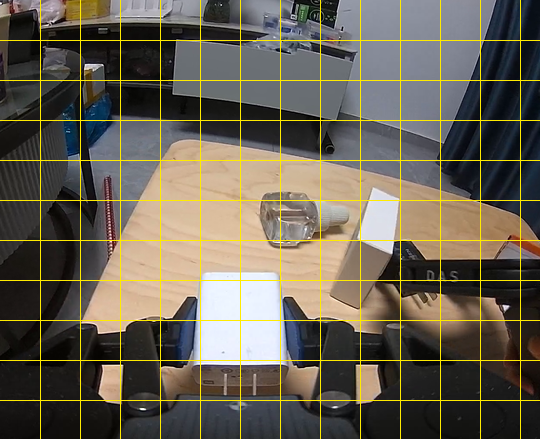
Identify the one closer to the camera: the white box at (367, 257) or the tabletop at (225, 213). white box
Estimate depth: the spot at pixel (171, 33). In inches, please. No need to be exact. 41
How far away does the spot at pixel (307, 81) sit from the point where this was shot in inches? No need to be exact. 42
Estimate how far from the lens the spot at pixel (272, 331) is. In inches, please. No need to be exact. 5
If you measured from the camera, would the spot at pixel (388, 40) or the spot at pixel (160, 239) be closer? spot at pixel (160, 239)
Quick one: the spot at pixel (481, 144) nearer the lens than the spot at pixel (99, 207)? No.
